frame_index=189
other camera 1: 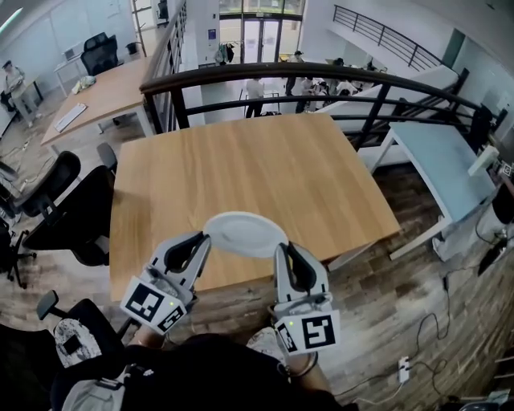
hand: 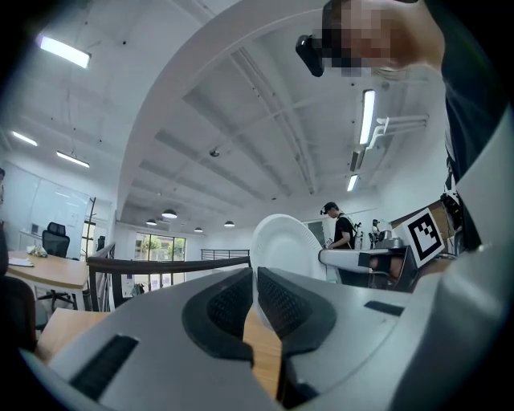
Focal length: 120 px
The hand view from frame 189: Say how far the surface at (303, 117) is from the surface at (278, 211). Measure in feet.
15.8 feet
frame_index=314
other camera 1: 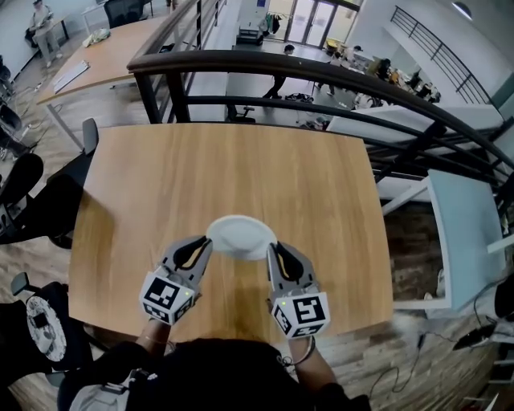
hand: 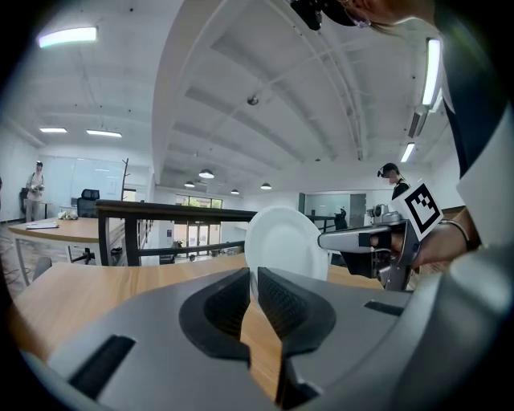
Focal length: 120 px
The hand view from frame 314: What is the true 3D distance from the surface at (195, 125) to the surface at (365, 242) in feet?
15.7 feet
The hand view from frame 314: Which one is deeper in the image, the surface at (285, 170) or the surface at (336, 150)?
the surface at (285, 170)
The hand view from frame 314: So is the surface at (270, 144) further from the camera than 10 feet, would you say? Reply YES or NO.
YES
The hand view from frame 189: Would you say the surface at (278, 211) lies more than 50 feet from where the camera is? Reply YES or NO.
NO
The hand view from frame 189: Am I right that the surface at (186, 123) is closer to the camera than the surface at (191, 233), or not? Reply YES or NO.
YES
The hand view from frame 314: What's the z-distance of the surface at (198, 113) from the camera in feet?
9.3 feet
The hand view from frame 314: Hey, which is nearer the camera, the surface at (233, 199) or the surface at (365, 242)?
the surface at (365, 242)
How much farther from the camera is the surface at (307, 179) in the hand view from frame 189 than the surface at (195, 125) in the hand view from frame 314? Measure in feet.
3.3 feet
